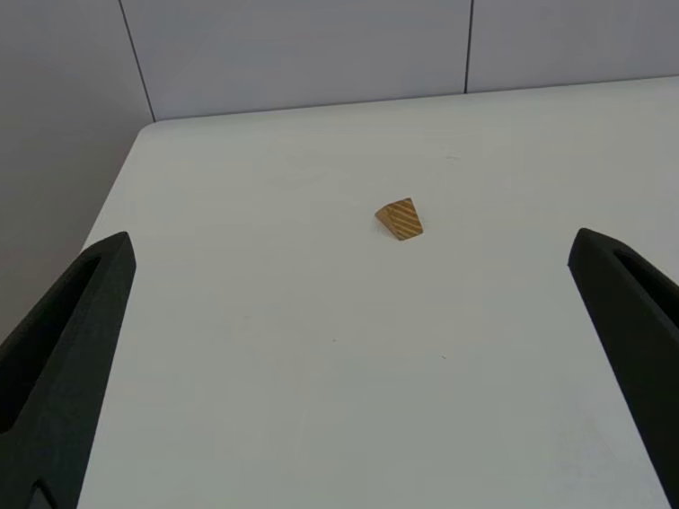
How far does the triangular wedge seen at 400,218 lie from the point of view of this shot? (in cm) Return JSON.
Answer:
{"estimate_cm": 52.6}
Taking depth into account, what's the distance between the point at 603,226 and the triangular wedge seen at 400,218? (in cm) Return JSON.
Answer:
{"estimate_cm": 17.6}
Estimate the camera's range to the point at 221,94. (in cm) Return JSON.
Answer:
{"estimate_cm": 73.0}
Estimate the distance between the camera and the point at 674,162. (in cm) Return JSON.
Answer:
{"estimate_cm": 58.7}
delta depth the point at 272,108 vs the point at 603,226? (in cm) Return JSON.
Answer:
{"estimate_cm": 22.8}
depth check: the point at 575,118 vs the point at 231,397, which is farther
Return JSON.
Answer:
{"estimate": "point at 575,118"}
